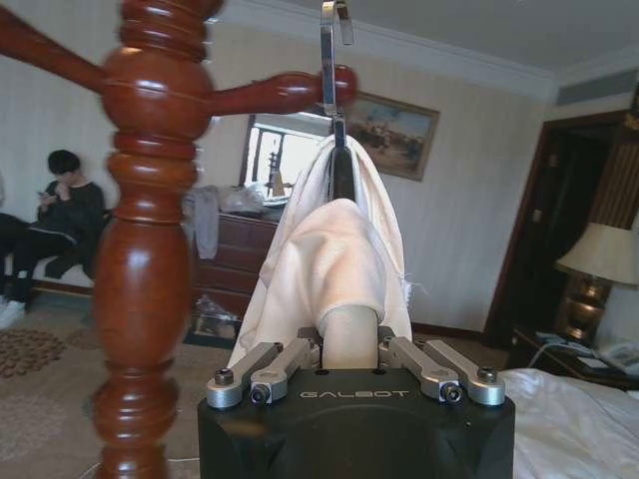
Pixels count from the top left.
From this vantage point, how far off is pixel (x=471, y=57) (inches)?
129.6 in.
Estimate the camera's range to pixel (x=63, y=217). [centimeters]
288.7 cm.
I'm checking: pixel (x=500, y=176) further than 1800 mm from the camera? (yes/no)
Yes.
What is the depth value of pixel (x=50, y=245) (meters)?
2.688 m.
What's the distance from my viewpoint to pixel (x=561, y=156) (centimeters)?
338.5 cm.
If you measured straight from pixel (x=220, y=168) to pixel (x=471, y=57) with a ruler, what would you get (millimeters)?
2303 mm.
